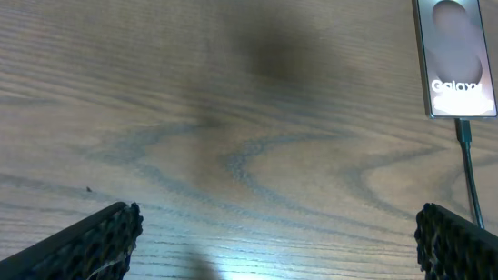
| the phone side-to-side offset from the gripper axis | Right 18.5 cm. |
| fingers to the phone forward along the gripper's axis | 22.9 cm. |
